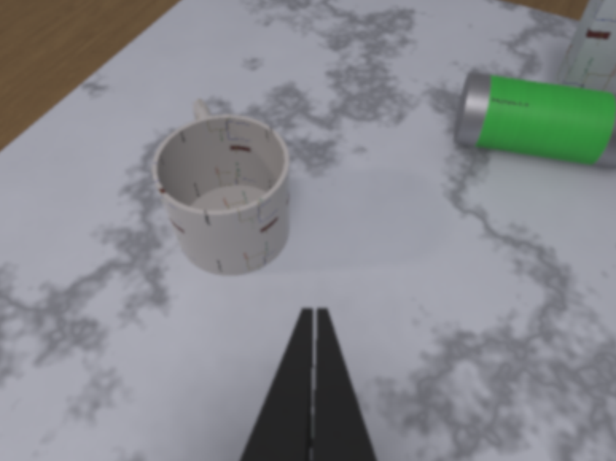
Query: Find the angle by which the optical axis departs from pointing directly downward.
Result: 36 deg.
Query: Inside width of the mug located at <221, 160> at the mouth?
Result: 7.5 cm.
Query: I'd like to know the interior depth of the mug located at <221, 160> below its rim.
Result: 6.4 cm.
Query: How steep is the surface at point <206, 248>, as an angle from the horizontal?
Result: 88 deg.
